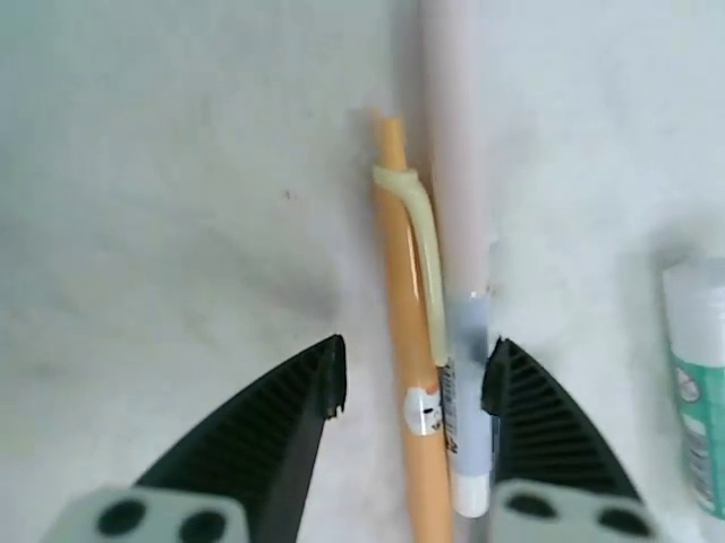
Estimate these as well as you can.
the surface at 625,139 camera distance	12.5 cm
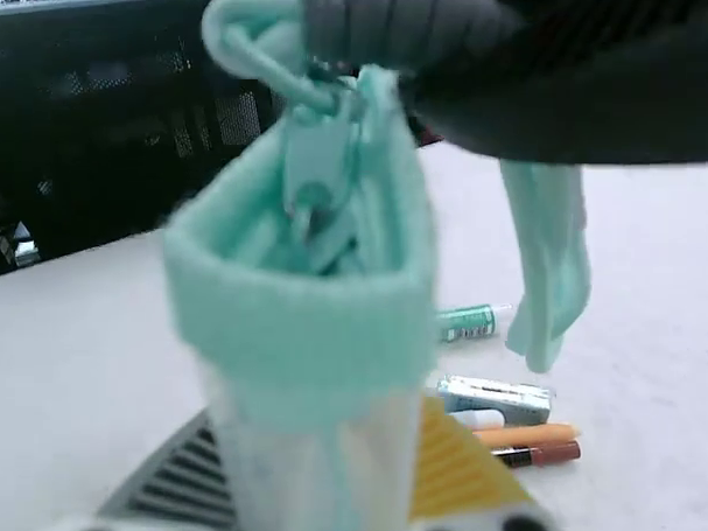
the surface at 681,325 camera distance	33.2 cm
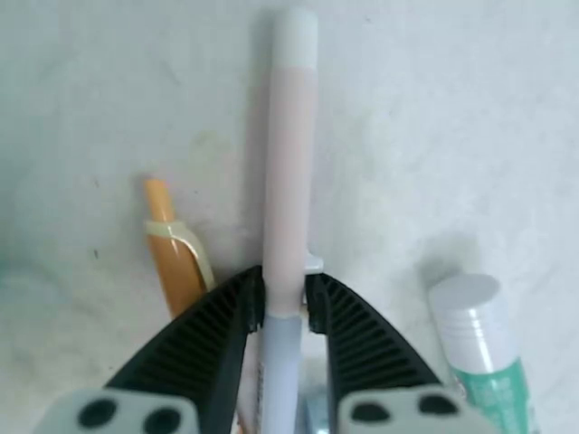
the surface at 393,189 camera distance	11.8 cm
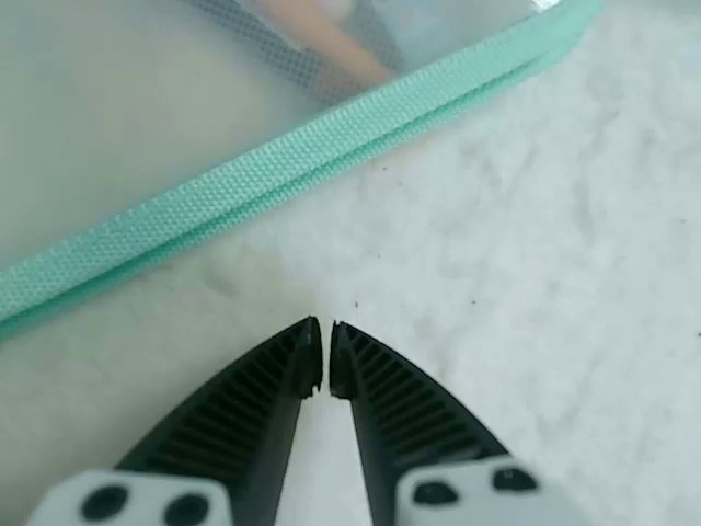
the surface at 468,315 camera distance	14.2 cm
